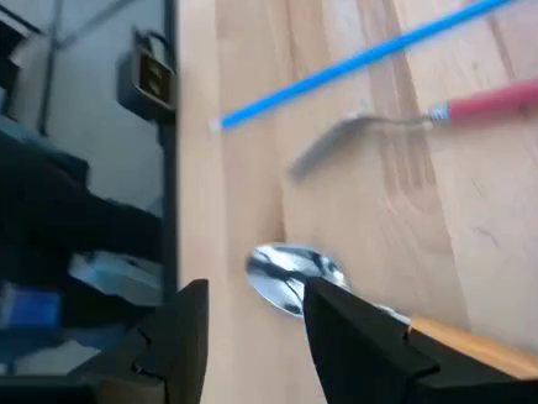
The Euclidean distance from the gripper fingertips to the orange wooden handle @ (520, 365) is 0.154 m.
The Euclidean distance from the gripper fingertips to the blue stick is 0.216 m.
